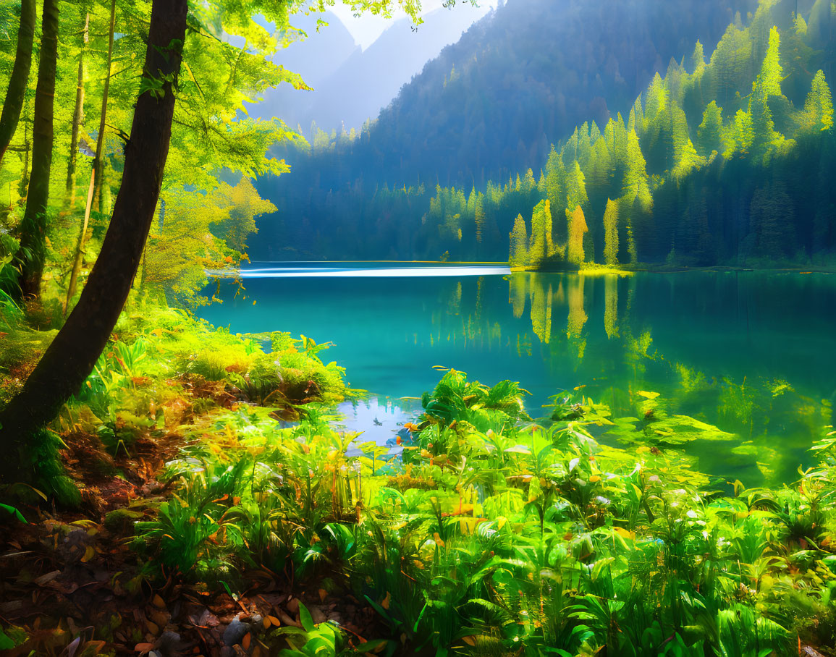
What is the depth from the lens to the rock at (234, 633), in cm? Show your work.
Edge pixels: (243, 622), (226, 645)
True span across the line of sight ≈ 13.8 cm
Span in the image = √((243 − 226)² + (645 − 622)²) = 29 px
Focal length ≈ 510 px
Depth = focal length × true span ÷ span in the image = 510 × 13.8 ÷ 29 = 242.7 cm
